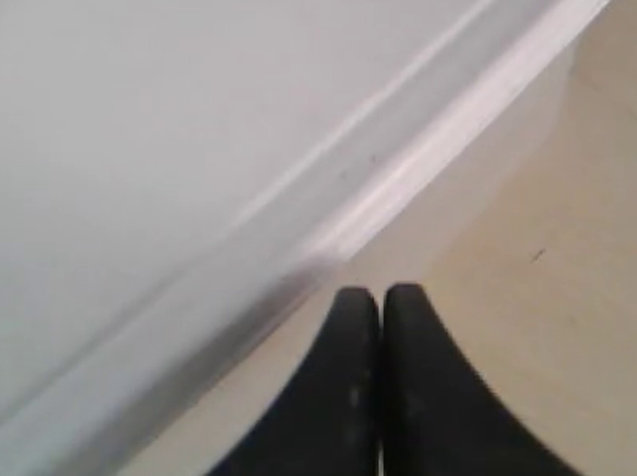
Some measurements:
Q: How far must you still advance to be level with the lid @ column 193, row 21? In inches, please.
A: 2.3 in
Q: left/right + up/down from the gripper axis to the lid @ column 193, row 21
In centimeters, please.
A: left: 3.7 cm, up: 3.6 cm
